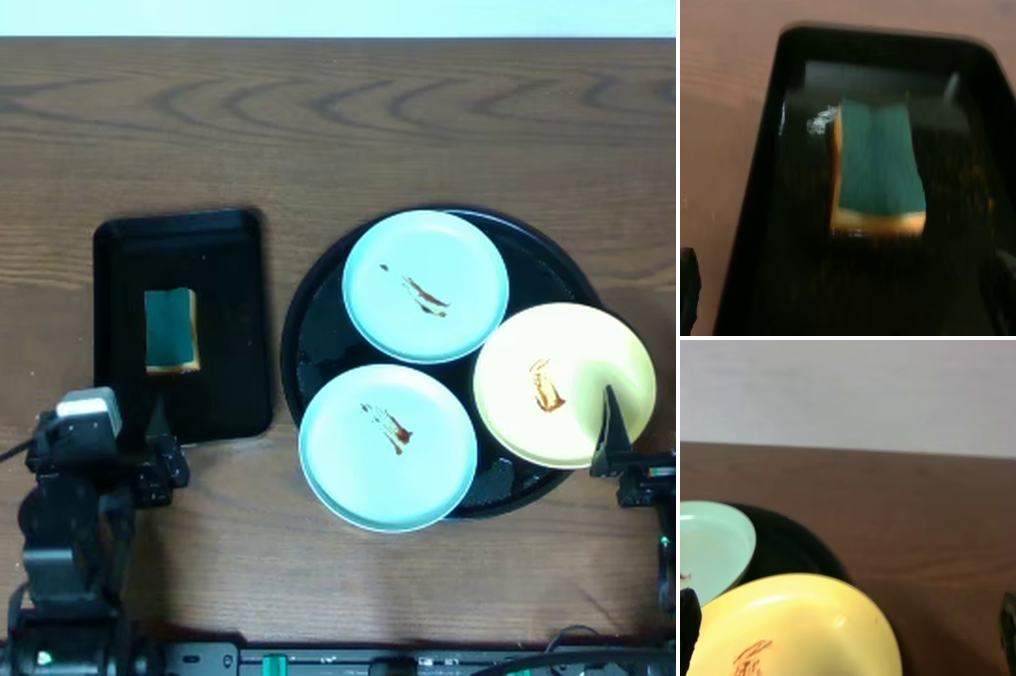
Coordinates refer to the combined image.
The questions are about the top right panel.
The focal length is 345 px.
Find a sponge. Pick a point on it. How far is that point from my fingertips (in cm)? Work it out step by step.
Where the fingertips would meet: at (838, 268), depth ≈ 9.5 cm
Sponge: at (876, 168), depth ≈ 21.6 cm
Forward = object depth − fingertip depth = 21.6 − 9.5 = 12.1 cm
Right of the fingertips ≈ 2.3 cm
Down from the fingertips ≈ -2.0 cm
Distance = √(forward² + right² + down²) = √(12.1² + 2.3² + (-2.0)²) = 12.5 cm
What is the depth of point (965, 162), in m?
0.26
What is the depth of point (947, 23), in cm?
40.3
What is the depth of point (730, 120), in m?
0.27
